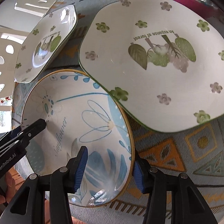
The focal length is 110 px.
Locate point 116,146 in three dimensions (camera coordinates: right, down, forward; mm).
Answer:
(5, 37, 114)

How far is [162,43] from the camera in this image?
8.6cm

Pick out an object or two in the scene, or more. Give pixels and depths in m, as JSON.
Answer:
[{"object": "bowl", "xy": [77, 138], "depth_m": 0.137}, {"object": "plates", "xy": [157, 72], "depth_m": 0.089}]

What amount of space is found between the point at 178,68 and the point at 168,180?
9.9 cm

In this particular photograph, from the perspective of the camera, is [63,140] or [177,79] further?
[63,140]

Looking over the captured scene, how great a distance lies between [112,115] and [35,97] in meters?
0.130

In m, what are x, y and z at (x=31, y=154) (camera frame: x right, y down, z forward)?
(-0.146, 0.075, 0.147)

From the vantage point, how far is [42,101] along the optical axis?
14.5 cm

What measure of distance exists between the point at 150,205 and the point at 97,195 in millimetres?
99

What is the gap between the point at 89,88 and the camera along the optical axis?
0.124m

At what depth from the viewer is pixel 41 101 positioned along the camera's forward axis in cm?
14.5

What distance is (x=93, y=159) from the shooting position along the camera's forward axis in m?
0.124

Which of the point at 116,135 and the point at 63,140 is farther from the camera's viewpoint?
the point at 63,140

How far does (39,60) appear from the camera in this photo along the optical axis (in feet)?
0.478

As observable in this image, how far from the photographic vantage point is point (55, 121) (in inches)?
5.84

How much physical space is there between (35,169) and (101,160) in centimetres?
14.1

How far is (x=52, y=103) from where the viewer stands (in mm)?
144

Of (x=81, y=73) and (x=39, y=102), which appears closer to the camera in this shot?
(x=81, y=73)
